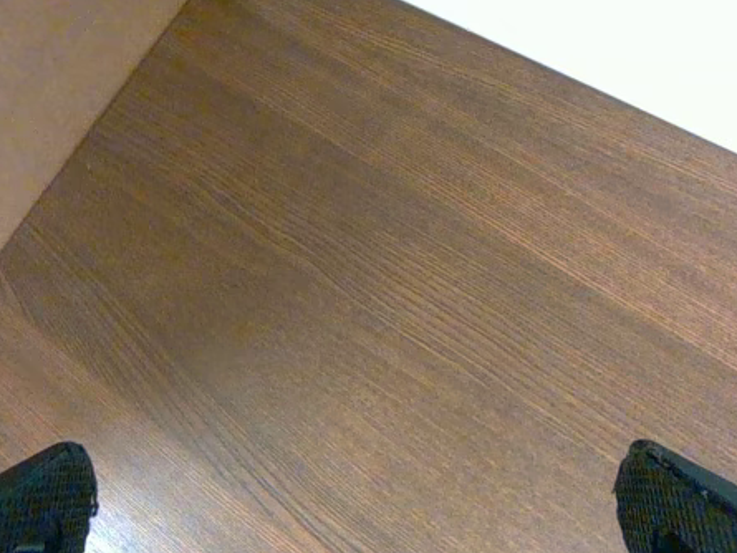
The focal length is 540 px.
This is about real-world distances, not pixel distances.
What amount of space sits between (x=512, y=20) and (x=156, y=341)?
1.303ft

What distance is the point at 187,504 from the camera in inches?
16.30

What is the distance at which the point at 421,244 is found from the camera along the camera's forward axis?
17.11 inches

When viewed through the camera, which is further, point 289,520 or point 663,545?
point 289,520

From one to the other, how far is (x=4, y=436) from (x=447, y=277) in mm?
398

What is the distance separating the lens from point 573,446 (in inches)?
15.03

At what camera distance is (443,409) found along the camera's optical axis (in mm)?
402

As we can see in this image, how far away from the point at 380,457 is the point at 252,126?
0.305 metres

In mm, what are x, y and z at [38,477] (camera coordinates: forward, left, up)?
(79, 49, -30)

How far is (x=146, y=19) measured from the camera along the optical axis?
0.507 m

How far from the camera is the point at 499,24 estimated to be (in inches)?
17.68

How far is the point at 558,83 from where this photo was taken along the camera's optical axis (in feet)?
1.476

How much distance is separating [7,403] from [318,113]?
0.371 m

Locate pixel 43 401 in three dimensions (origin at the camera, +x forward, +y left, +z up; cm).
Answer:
(45.3, 27.7, -10.7)

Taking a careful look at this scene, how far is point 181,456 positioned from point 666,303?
0.389 metres

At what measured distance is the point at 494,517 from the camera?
379mm

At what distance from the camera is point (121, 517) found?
419 millimetres

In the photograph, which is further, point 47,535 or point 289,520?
point 289,520

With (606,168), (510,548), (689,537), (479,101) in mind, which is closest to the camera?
(689,537)

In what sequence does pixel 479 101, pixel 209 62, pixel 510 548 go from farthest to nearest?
1. pixel 209 62
2. pixel 479 101
3. pixel 510 548

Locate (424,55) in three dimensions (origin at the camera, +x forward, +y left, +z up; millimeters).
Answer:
(476, -50, 196)

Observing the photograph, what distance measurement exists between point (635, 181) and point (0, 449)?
0.566 meters

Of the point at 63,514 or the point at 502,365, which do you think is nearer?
the point at 63,514
